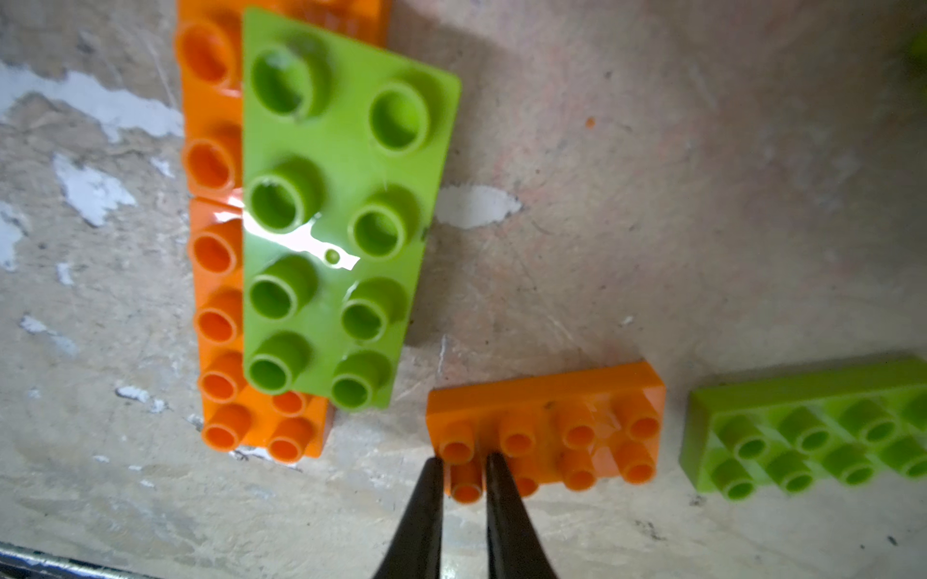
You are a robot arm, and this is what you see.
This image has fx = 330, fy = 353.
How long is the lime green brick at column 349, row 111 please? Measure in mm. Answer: About 60 millimeters.
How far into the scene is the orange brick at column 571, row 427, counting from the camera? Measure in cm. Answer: About 8.4 centimeters.
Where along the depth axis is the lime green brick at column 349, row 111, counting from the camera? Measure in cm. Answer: About 5.0 centimeters.
